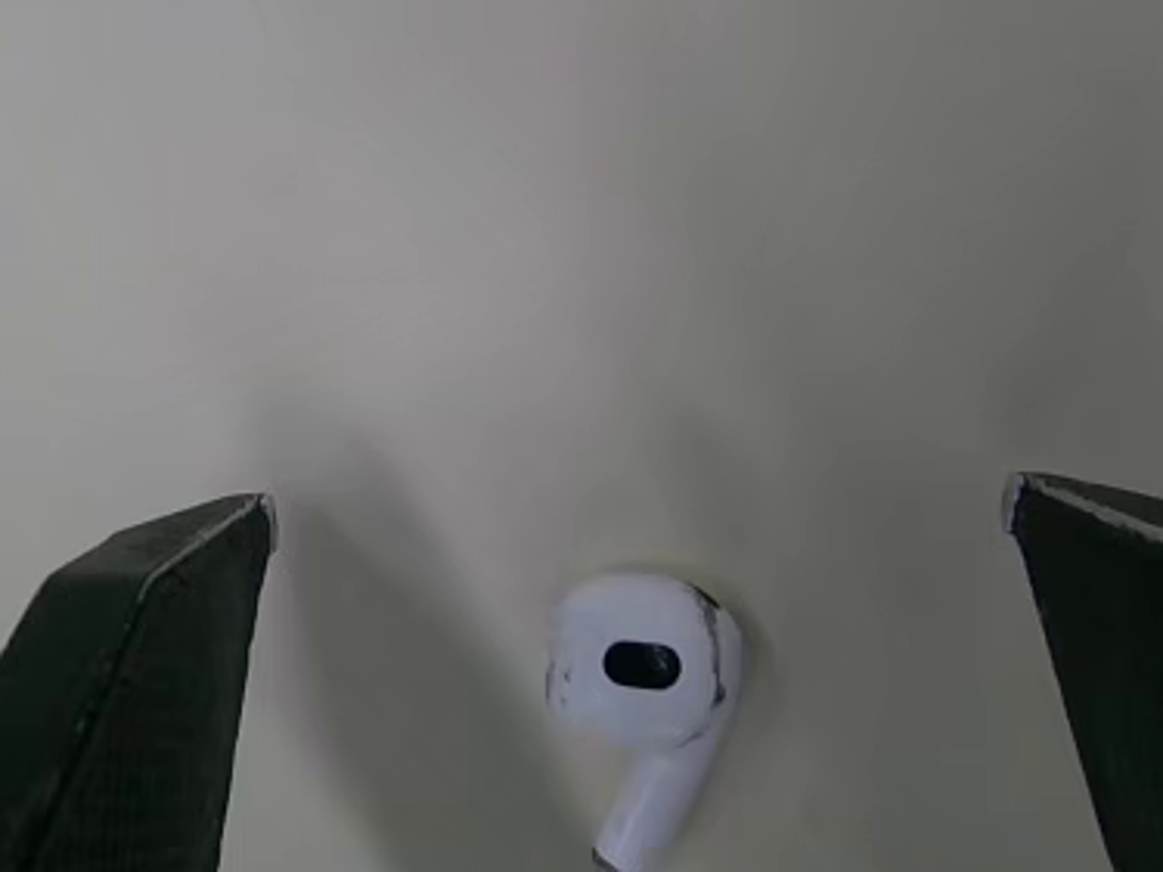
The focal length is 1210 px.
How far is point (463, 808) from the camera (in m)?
0.116
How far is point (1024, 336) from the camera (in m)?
0.100
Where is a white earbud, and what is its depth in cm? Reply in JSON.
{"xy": [643, 647], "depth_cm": 10.7}
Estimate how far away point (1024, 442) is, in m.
0.103
